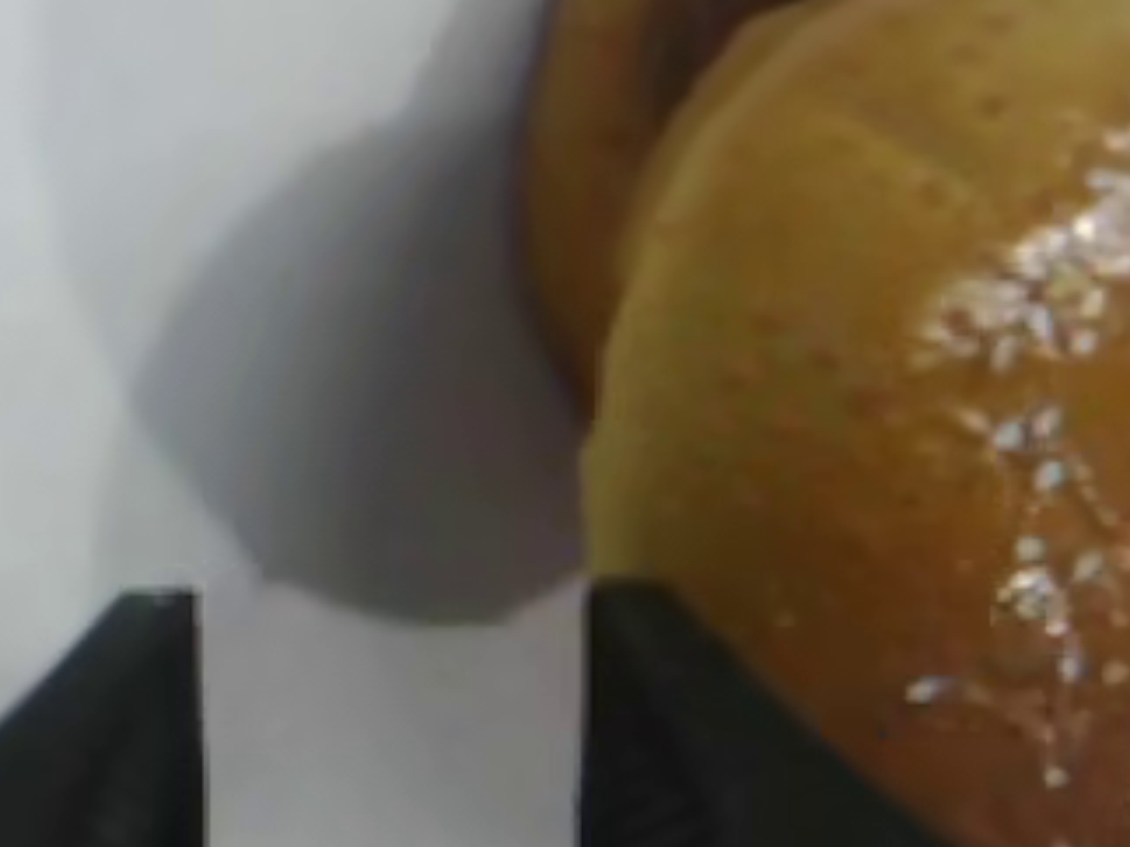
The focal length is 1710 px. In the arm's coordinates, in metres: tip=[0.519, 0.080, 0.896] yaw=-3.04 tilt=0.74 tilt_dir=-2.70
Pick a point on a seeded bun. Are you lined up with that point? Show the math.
Seeded bun: at (1044, 355)
Spot straight below the gripper: (75, 641)
Gap right in the image: about 0.042 m
Gap up in the image: about 0.028 m
Image right, in the arm's axes = (cos(yaw), sin(yaw)) = (cos(-3.04), sin(-3.04)) = (-0.995, -0.101)
Image up, in the arm's axes = (-sin(yaw), cos(yaw)) = (0.101, -0.995)
Move = gap right * image right + gap up * image up = 0.042 * (-0.995, -0.101) + 0.028 * (0.101, -0.995) = (-0.039, -0.032) m
New position = tip + move = (0.519, 0.080) + (-0.039, -0.032) = (0.480, 0.048) m
Distance to move = sqrt((-0.039)^2 + (-0.032)^2) = 0.050 m
Lined up (within 0.02 m)? 0.050 >= 0.02, so no
